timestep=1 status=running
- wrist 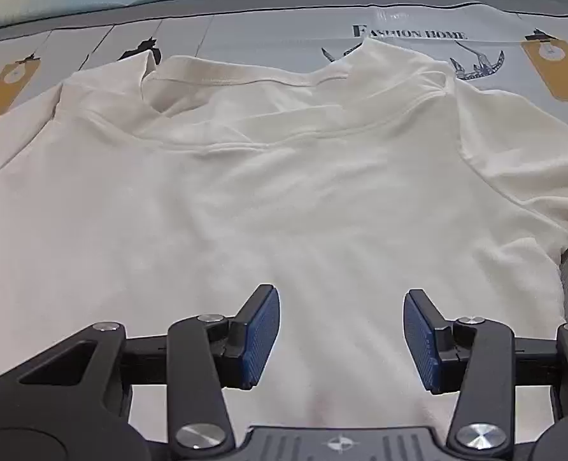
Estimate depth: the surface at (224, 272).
29.2 cm.
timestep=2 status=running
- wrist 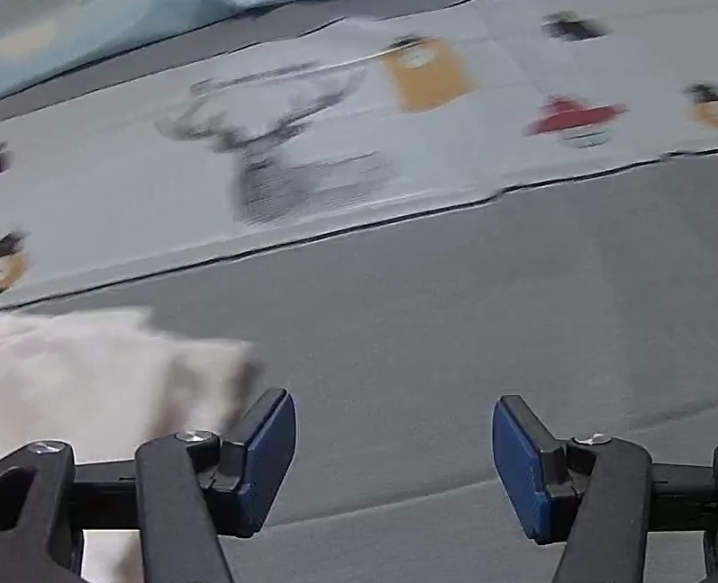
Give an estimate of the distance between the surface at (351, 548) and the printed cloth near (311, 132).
35.6 cm.
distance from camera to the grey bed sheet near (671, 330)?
36.0 cm.
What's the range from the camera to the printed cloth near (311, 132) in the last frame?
55.4 cm.
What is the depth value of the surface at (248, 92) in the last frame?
61.9 cm.
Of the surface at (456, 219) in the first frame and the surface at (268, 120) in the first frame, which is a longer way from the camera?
The surface at (268, 120) in the first frame.
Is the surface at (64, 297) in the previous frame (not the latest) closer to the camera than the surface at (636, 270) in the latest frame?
Yes.
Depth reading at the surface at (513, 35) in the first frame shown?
46.6 cm.
